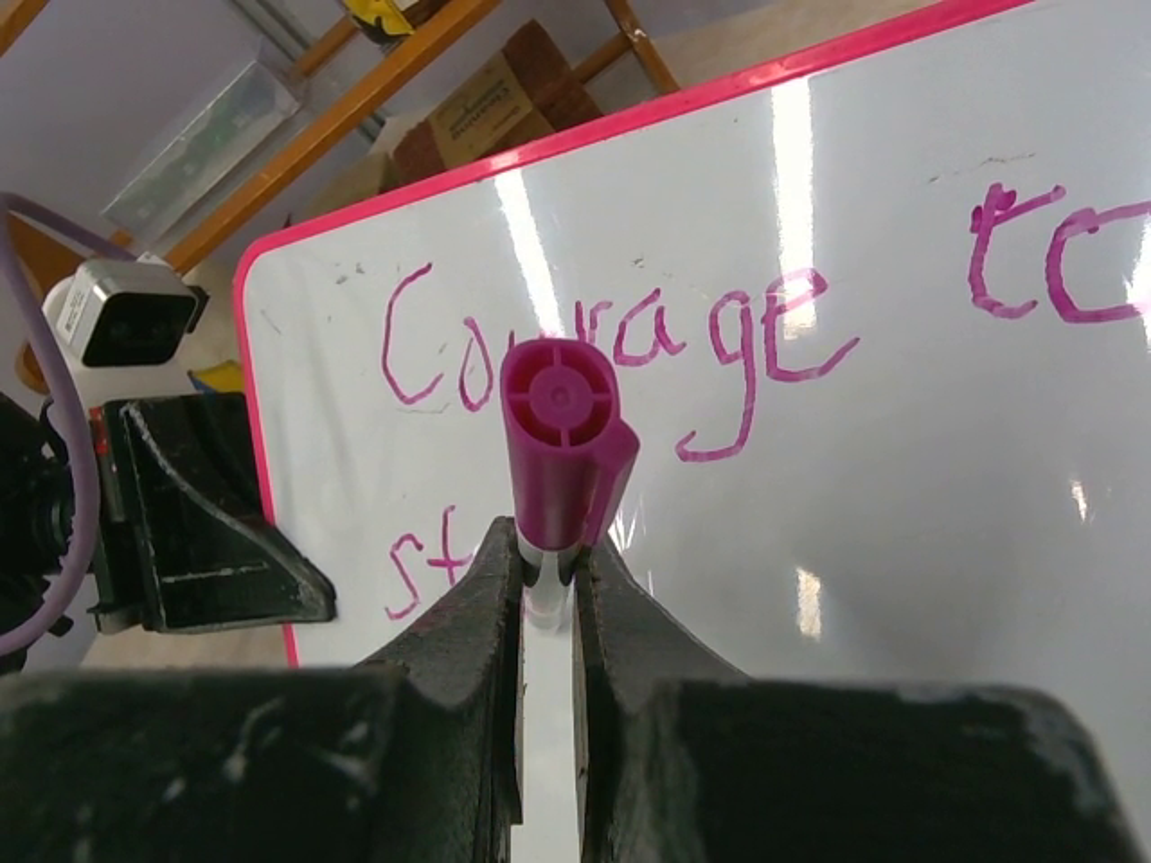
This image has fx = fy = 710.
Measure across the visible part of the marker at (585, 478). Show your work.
True size ~ 1.4 cm
Opposite edges: (513, 487), (631, 473)
Size in pixels = sqrt((631 - 513)**2 + (487 - 473)**2) = 119 px
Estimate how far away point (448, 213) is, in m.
0.223
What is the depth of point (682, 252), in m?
0.183
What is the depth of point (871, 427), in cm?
16.2
